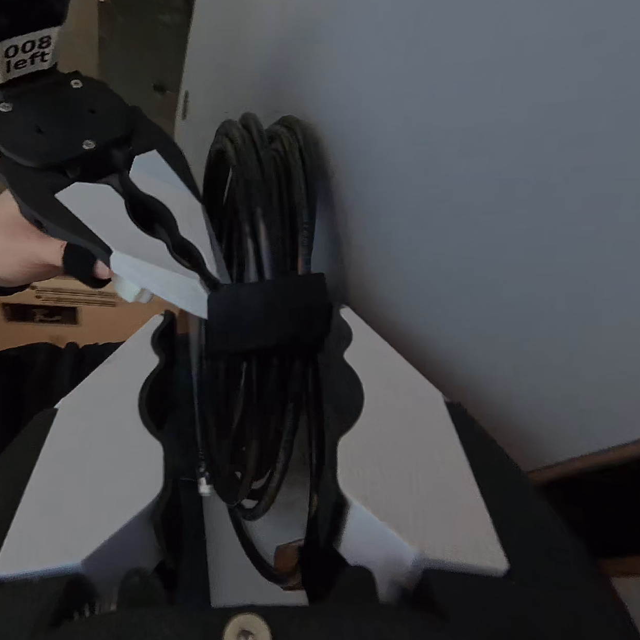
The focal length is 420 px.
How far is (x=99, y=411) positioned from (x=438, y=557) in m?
0.070

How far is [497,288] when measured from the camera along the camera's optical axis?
10.8cm

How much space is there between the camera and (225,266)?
0.216 m

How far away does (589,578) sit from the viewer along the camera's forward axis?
65 mm

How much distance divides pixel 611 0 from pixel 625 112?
0.074 ft

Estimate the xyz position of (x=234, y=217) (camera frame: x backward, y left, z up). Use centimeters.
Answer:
(-20.3, 4.4, 4.9)

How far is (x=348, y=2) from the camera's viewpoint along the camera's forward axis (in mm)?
179

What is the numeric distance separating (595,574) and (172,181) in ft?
0.736

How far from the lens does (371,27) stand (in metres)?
0.163

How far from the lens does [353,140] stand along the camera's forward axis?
17.0cm

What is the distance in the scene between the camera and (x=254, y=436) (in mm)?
160

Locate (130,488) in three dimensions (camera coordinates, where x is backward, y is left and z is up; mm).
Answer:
(-67, 34, -30)

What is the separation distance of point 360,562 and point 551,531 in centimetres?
3.1

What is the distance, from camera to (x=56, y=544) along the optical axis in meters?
0.056

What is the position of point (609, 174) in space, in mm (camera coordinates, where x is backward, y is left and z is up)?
(-90, -52, 26)

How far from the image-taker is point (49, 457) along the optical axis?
70 millimetres
